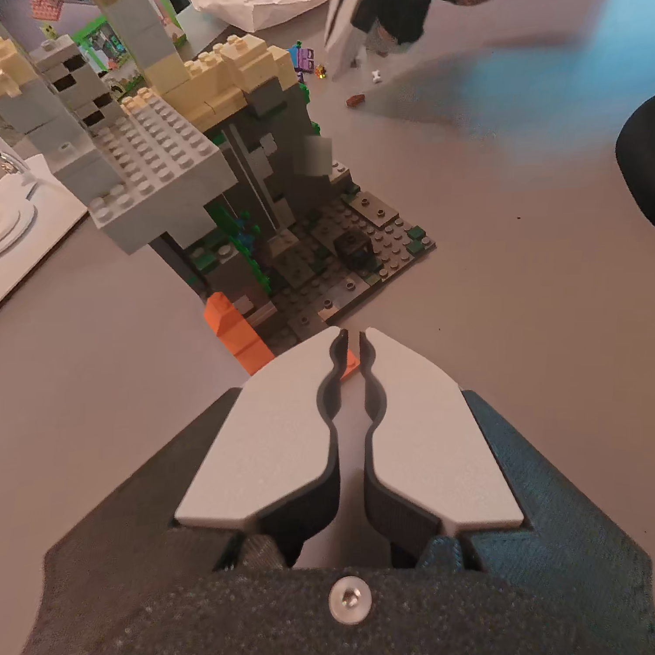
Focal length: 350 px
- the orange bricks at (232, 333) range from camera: 18.1 centimetres
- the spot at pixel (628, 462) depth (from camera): 12.2 centimetres
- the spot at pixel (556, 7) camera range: 31.4 centimetres
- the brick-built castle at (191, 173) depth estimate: 13.1 centimetres
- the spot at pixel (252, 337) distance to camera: 18.3 centimetres
